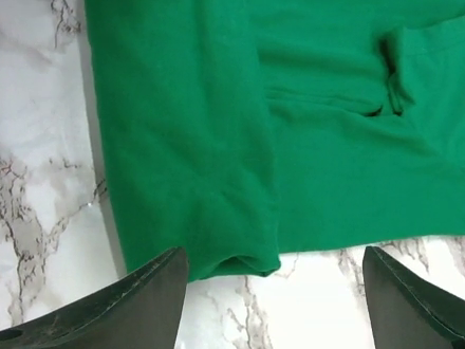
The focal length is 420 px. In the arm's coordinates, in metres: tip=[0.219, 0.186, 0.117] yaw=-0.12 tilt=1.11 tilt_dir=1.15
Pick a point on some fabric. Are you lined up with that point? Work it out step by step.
Fabric: at (291, 106)
Spot straight below the gripper: (214, 261)
Error right in the image: about 0.060 m
Error up in the image: about 0.100 m
Image right, in the arm's axes = (cos(yaw), sin(yaw)) = (cos(-0.12), sin(-0.12)) = (0.993, -0.120)
Image up, in the arm's axes = (-sin(yaw), cos(yaw)) = (0.120, 0.993)
Move = error right * image right + error up * image up = 0.060 * (0.993, -0.120) + 0.100 * (0.120, 0.993) = (0.072, 0.092) m
New position = tip + move = (0.219, 0.186) + (0.072, 0.092) = (0.291, 0.278) m
Distance to move = sqrt(0.072^2 + 0.092^2) = 0.117 m
Lined up (within 0.02 m)? 0.117 >= 0.02, so no
